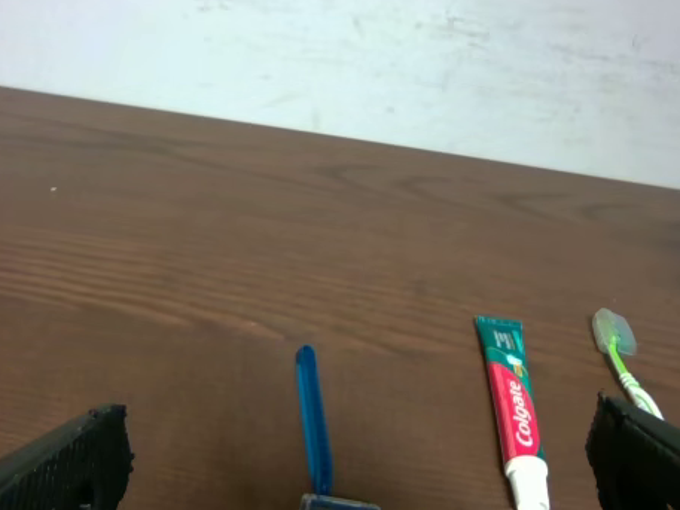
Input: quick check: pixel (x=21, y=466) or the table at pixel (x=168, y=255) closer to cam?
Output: pixel (x=21, y=466)
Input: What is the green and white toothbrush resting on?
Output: The brown tabletop
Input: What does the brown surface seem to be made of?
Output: It looks like wood, or a wood-grain finish.
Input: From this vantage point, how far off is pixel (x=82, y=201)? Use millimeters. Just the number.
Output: 421
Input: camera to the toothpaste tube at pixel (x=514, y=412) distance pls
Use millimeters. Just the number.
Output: 278
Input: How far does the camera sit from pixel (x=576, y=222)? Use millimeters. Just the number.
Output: 502
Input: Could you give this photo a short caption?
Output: Toiletries on a brown tabletop
